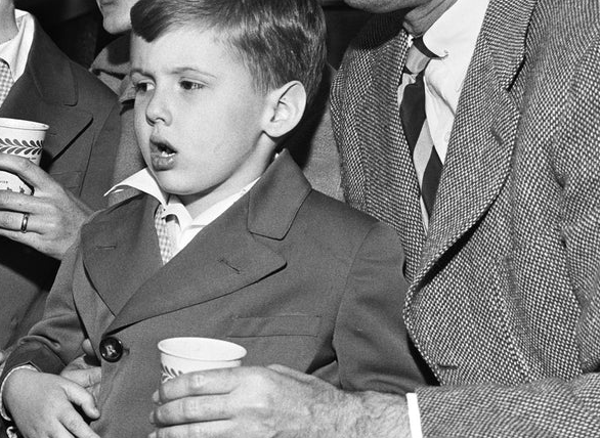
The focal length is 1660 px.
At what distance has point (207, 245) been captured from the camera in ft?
9.44

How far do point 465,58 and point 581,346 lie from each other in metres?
0.63

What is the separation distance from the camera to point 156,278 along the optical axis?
2855 millimetres

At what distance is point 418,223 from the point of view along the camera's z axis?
299 centimetres

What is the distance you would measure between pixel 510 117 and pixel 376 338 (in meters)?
0.43

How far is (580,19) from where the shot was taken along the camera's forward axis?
2675 mm

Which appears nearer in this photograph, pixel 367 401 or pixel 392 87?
pixel 367 401

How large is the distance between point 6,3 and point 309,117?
0.78 meters

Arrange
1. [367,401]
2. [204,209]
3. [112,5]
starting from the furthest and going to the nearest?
[112,5], [204,209], [367,401]

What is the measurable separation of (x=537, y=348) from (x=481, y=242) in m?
0.19

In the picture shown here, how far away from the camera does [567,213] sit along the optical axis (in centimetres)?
258

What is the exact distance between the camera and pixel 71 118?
355 cm

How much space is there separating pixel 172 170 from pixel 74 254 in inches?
11.8

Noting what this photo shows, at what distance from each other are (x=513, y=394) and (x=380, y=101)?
856 mm

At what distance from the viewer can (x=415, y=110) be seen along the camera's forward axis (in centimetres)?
307

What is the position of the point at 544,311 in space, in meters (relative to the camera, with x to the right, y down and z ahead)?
(0.38, 0.15, 2.66)

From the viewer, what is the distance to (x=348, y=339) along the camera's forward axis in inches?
110

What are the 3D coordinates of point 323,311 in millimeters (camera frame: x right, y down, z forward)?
(38, 156, 2806)

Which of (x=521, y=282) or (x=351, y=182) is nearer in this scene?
(x=521, y=282)

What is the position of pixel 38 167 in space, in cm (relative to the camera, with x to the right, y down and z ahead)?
(-49, -10, 308)

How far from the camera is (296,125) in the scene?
303cm

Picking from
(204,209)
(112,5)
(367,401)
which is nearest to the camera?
(367,401)
